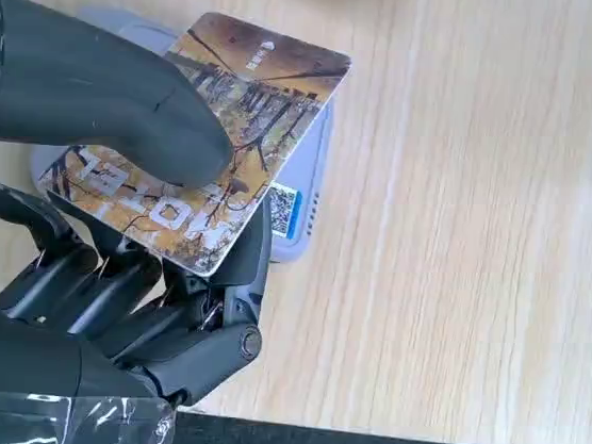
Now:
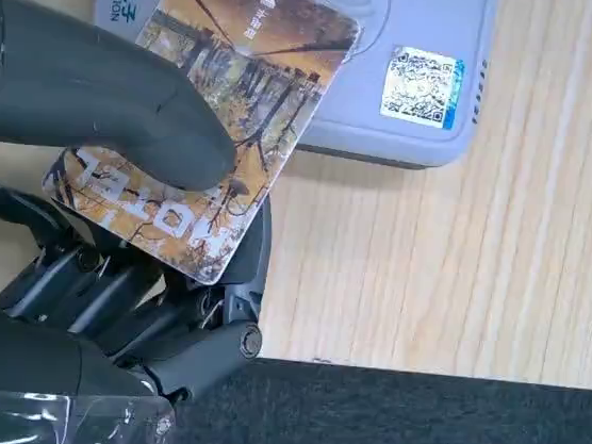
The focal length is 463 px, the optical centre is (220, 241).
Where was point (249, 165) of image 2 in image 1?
moved
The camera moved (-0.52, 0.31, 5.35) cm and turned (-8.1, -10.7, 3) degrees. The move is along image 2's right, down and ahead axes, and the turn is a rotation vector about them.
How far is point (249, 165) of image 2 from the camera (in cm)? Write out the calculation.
Match in image 1: it moved, so can't triangulate
Depth ≈ 12.1 cm
